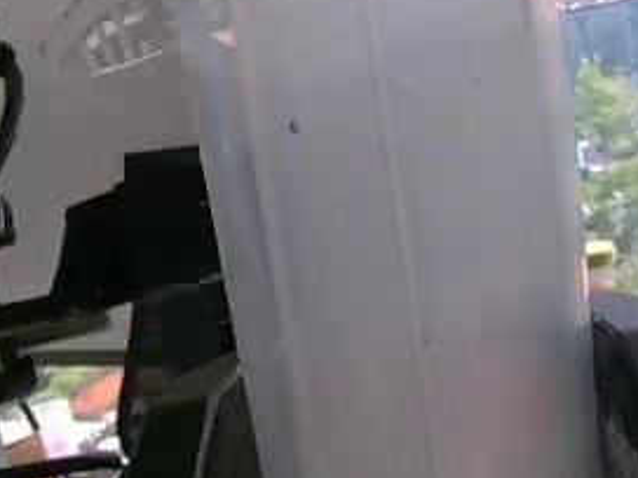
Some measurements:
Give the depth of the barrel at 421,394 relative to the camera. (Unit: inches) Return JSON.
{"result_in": 3.1}

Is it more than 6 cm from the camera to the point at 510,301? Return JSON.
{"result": true}

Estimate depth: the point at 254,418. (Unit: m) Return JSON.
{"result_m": 0.087}

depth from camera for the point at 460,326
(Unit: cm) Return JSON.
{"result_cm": 7.9}

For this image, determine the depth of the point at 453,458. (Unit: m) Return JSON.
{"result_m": 0.081}

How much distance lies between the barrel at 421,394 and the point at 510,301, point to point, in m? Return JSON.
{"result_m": 0.011}

